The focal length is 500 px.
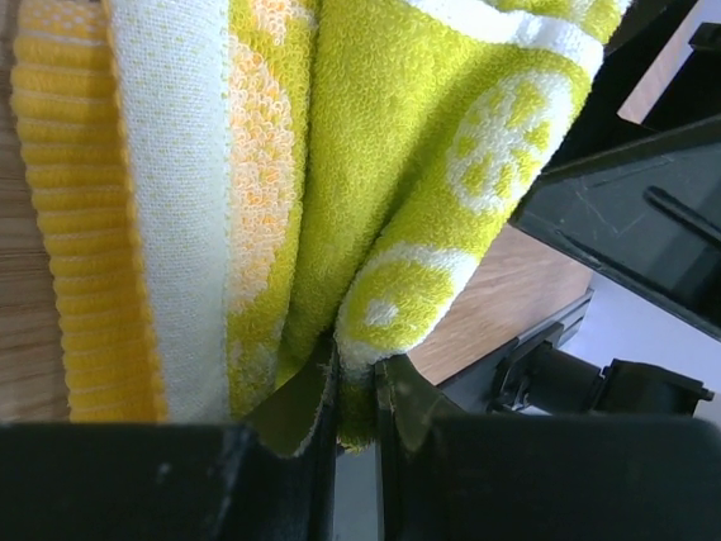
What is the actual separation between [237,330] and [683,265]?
12.6cm

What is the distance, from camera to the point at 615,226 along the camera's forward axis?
0.13 m

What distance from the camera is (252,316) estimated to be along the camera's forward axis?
117mm

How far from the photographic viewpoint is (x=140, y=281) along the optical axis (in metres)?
0.10

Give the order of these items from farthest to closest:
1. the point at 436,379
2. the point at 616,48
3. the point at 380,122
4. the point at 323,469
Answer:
1. the point at 436,379
2. the point at 616,48
3. the point at 380,122
4. the point at 323,469

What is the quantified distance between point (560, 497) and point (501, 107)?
0.307ft

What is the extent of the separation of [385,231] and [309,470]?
6.7 centimetres

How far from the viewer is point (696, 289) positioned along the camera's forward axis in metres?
0.15

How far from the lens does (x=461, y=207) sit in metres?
0.11

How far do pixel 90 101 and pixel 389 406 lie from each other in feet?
0.24

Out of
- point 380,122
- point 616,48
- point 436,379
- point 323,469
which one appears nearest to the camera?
point 323,469

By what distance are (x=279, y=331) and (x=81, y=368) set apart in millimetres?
43

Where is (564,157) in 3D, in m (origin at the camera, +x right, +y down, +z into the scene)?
(0.084, -0.046, 0.203)

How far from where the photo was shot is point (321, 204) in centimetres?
11.6

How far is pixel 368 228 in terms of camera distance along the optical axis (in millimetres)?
118

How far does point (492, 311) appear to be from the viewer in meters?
0.35

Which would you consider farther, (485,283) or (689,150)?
(485,283)

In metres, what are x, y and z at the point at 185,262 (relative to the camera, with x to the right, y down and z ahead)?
(-0.036, -0.002, 0.103)

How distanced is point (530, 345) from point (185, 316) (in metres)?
0.41

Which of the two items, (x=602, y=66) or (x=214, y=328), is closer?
(x=214, y=328)

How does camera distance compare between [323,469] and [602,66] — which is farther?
[602,66]

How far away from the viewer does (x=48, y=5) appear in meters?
0.08

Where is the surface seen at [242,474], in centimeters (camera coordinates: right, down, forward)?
(-1.0, 1.7, 4.0)
